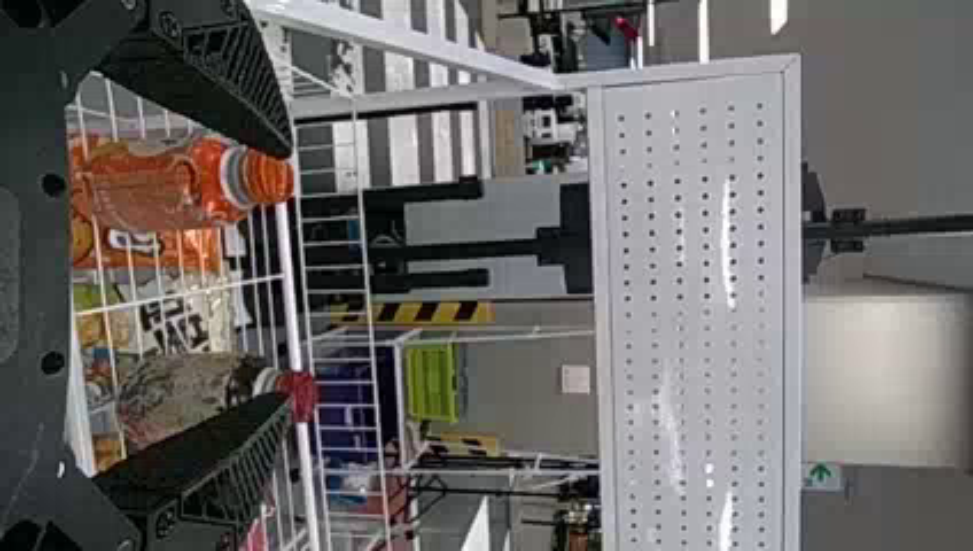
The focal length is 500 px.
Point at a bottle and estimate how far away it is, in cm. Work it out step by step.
Pixel: (166, 184)
Opposite edges: (85, 191), (293, 172)
Apparent size = √((293 − 85)² + (191 − 172)²) = 209 px
Actual size ≈ 12.9 cm
Distance from the camera = focal length × actual size ÷ apparent size = 500 × 12.9 ÷ 209 = 30.9 cm
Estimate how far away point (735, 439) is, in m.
0.489
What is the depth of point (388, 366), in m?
2.042
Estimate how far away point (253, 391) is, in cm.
33.6
